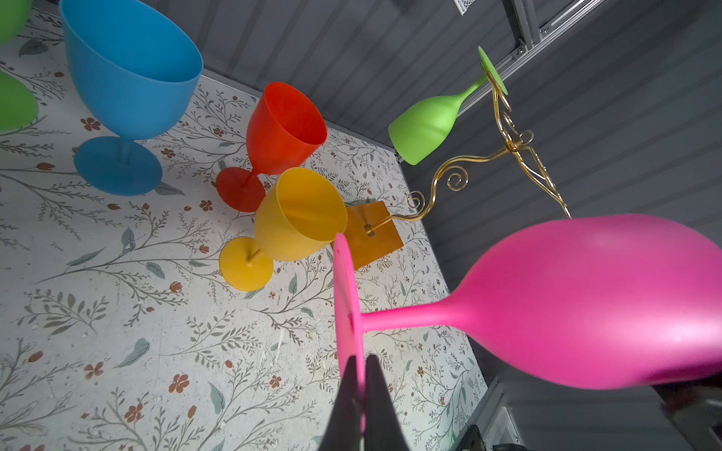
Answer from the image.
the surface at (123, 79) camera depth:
0.184 m.
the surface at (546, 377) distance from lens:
0.109 m.
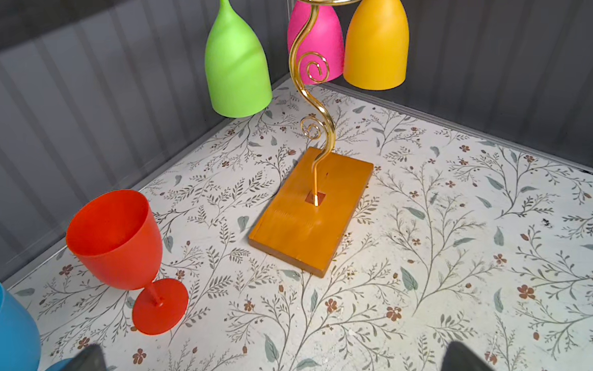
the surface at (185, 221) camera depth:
0.554 m.
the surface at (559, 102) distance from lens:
0.610 m.
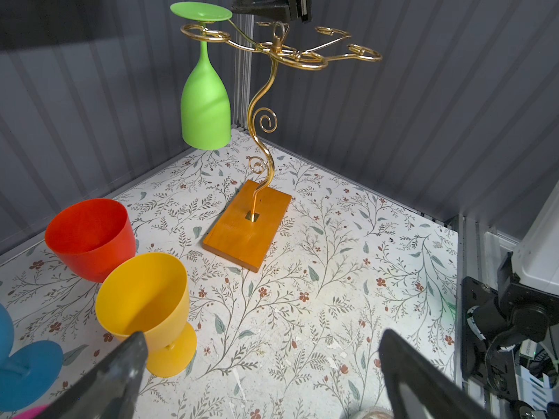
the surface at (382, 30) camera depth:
0.543 m.
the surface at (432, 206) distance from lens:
0.697 m.
